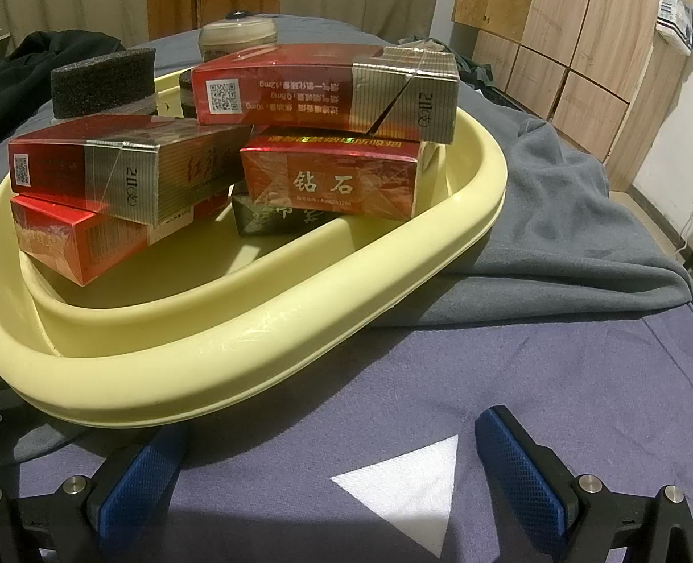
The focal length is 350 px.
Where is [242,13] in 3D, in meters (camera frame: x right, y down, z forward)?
(-0.067, -0.185, 0.179)

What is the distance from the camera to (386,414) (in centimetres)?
10.7

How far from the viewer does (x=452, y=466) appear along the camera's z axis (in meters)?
0.098

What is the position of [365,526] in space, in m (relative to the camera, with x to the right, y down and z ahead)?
(0.006, 0.069, 0.081)

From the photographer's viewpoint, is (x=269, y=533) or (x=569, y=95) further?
(x=569, y=95)

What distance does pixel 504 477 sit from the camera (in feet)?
0.284

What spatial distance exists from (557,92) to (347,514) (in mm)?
1865

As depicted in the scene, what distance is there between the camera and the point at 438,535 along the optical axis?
0.081m

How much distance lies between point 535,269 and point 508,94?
1934mm

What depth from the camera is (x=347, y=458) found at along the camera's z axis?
0.096 metres

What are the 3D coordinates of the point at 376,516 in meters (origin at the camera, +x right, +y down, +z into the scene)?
(0.010, 0.067, 0.084)

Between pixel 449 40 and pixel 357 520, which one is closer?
pixel 357 520

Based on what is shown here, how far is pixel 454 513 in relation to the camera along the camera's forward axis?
0.087m

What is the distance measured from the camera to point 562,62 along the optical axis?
1.188m

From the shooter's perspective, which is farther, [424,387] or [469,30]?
[469,30]

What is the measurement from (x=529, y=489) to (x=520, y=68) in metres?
1.990

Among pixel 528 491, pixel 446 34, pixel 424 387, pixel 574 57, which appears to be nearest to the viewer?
pixel 528 491

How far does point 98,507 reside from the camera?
52 mm

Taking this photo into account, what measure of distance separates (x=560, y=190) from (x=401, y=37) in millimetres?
1902

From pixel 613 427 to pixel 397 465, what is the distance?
10.1cm

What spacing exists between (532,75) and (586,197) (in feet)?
5.717

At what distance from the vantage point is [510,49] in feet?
4.686

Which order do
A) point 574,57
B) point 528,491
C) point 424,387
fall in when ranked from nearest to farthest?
point 528,491 < point 424,387 < point 574,57
